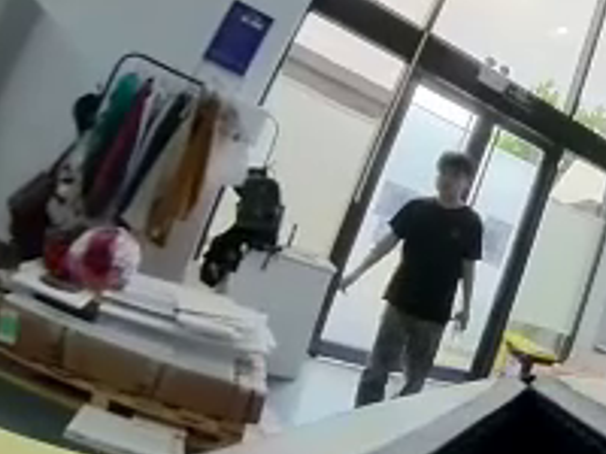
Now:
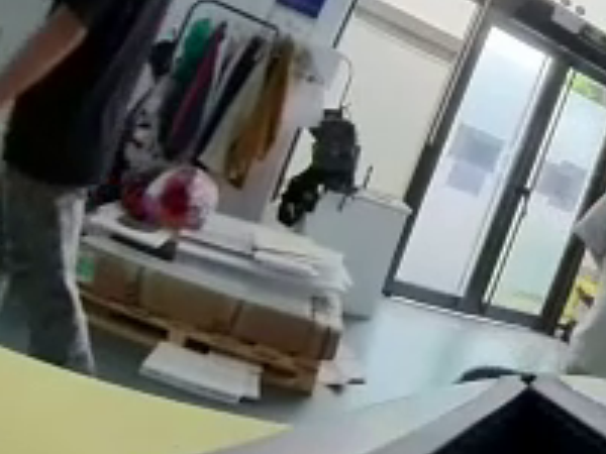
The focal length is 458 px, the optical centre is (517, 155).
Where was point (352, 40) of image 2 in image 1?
[279, 98]
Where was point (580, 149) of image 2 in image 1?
[505, 205]
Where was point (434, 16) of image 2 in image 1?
[365, 71]
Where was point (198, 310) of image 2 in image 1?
[121, 372]
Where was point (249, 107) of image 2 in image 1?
[174, 165]
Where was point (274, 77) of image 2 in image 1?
[199, 134]
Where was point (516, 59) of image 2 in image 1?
[442, 116]
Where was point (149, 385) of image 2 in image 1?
[79, 448]
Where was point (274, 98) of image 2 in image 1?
[198, 156]
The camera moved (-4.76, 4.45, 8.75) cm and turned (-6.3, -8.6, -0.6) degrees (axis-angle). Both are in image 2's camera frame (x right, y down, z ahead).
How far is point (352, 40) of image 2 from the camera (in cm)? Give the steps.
In image 1: (279, 98)
Lens distortion: too large to triangulate
Estimated depth ≈ 313.7 cm
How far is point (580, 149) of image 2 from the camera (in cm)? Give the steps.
In image 1: (505, 205)
Lens distortion: small
With the camera's turn undone = (505, 205) rotated by (6.3, 8.6, 0.6) degrees = (574, 155)
Shift in x = 574 - 580 = -6 px, too small to triangulate
Estimated depth ≈ 398.5 cm
